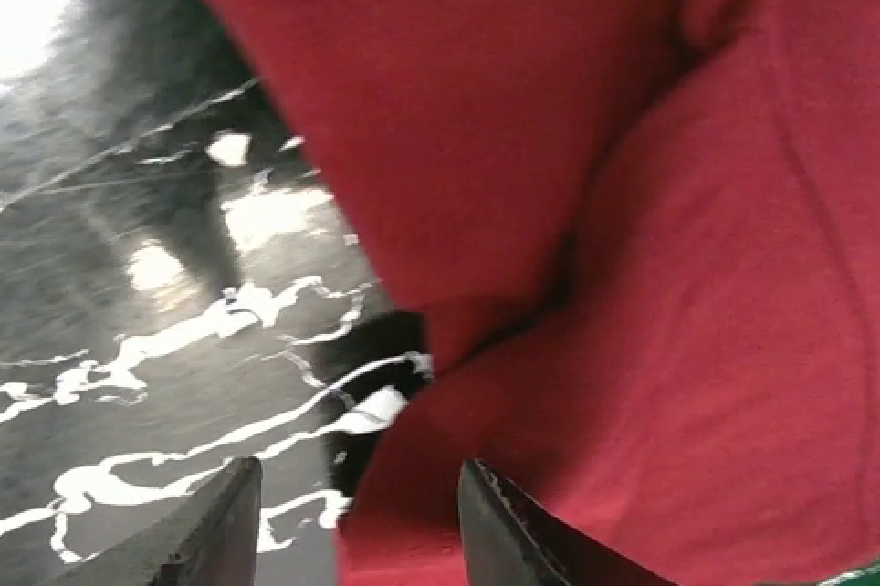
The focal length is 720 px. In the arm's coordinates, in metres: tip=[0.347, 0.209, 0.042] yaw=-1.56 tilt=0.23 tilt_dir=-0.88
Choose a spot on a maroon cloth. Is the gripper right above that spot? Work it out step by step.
Maroon cloth: pixel (680, 128)
Where the gripper would land: (332, 369)
Gap right in the picture ≈ 0.060 m
Gap up in the picture ≈ 0.063 m
Picture right, in the arm's axes = (cos(yaw), sin(yaw)) = (cos(-1.56), sin(-1.56)) = (0.011, -1.000)
Picture up, in the arm's axes = (-sin(yaw), cos(yaw)) = (1.000, 0.011)
Move = gap right × picture right + gap up × picture up = 0.060 × (0.011, -1.000) + 0.063 × (1.000, 0.011) = (0.064, -0.059) m
Target = tip + move = (0.347, 0.209) + (0.064, -0.059) = (0.411, 0.150) m
Distance to move = √(0.064² + (-0.059)²) = 0.087 m
Lined up (within 0.02 m)? 0.087 ≥ 0.02, so no
